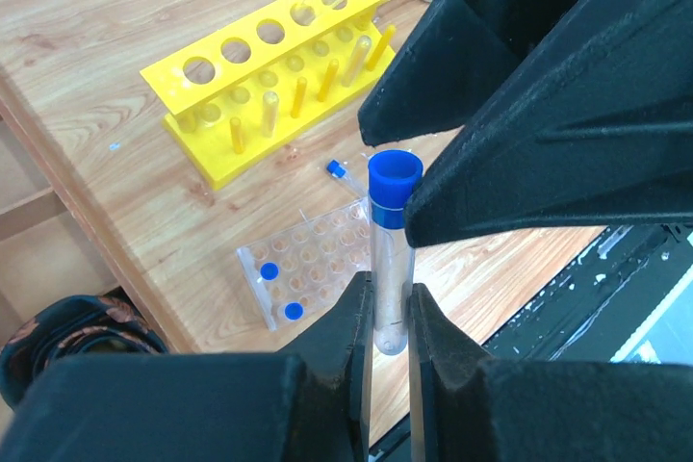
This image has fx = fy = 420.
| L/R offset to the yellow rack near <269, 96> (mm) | 100 left |
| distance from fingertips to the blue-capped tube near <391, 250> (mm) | 45 |
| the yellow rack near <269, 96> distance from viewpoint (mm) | 319 |
